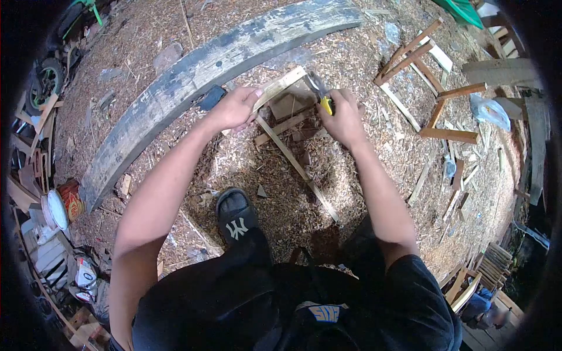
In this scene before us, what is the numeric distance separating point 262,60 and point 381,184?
40.8 cm

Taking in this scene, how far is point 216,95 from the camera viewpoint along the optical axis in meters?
0.39

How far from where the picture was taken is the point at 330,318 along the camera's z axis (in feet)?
0.66

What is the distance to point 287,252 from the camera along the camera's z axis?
1.712 feet

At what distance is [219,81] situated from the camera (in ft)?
1.22

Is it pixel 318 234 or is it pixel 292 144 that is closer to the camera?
pixel 292 144

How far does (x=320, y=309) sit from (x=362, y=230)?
0.37m

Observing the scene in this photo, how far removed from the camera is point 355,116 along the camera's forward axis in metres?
0.33

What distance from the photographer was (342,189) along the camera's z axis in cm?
48.4

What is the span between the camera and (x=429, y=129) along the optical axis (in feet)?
1.31

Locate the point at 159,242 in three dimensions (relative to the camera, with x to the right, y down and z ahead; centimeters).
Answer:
(-18.7, 9.3, 21.2)

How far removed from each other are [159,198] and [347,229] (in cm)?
51.4

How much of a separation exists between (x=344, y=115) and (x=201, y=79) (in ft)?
1.08

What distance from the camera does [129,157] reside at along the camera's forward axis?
389mm

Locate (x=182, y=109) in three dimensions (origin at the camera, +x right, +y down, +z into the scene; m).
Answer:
(-0.265, -0.188, 0.387)

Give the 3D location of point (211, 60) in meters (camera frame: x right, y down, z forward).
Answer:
(-0.168, -0.282, 0.324)

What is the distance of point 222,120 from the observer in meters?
0.29

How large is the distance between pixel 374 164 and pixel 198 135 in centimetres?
32.0

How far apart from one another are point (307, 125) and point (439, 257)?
38.98 inches
